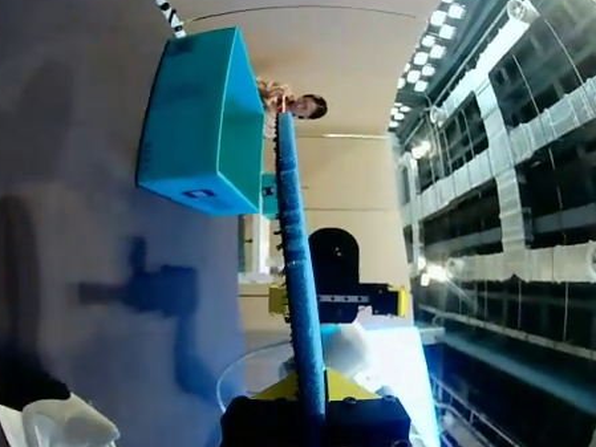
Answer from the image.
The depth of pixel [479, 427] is 3839 mm.
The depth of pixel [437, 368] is 5687 mm.
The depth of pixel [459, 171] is 5251 mm.
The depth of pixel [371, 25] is 1645 mm.
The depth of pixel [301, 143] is 2769 mm.
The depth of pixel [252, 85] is 621 mm.
